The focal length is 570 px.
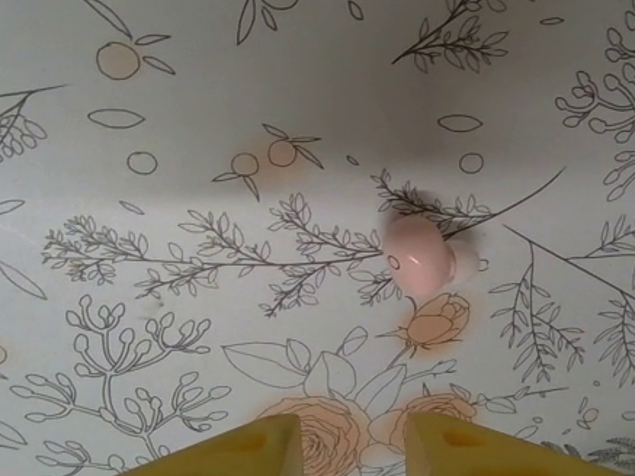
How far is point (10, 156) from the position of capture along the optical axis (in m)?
0.126

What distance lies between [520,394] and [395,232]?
0.078m

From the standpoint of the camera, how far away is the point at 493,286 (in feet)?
0.523

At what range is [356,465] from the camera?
0.182 m

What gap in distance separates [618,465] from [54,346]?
0.635 ft

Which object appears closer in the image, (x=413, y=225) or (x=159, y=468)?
(x=159, y=468)

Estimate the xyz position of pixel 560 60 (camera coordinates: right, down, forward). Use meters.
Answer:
(0.059, -0.043, 0.133)

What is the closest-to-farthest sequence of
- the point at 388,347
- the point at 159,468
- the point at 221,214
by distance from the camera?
the point at 159,468 < the point at 221,214 < the point at 388,347

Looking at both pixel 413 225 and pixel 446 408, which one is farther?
pixel 446 408

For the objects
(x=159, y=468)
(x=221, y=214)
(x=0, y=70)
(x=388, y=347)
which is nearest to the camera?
(x=159, y=468)

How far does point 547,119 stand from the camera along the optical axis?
0.457 ft

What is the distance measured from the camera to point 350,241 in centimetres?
14.7

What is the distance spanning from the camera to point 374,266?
15.1 centimetres

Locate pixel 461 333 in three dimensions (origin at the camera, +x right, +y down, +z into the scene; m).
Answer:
(0.042, 0.028, 0.165)

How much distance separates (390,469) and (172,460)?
126 mm

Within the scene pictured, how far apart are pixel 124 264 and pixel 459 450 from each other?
9.5 cm

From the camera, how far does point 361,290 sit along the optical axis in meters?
0.154

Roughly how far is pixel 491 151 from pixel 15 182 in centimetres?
11.2

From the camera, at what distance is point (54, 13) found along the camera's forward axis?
0.377ft

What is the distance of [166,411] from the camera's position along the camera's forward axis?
16.2cm

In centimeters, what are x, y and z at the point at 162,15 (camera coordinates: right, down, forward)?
(-3.2, -4.6, 11.8)

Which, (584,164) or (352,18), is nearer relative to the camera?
(352,18)

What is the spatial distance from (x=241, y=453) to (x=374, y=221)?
3.11 inches
